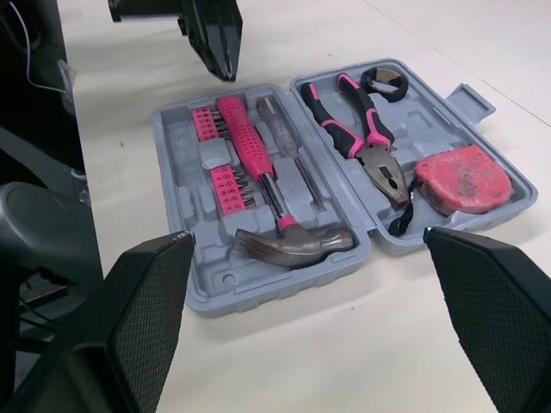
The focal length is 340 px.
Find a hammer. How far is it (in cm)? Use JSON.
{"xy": [299, 249], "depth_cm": 21.4}
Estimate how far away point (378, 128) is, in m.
0.28
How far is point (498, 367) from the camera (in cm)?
7.0
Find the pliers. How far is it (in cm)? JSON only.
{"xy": [381, 167], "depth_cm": 25.8}
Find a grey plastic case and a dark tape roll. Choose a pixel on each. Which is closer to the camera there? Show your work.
Grey plastic case: at (429, 124), depth ≈ 29.4 cm
Dark tape roll: at (377, 75), depth ≈ 34.2 cm
Depths: 29.4 < 34.2
Closer: grey plastic case
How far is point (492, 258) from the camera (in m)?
0.07
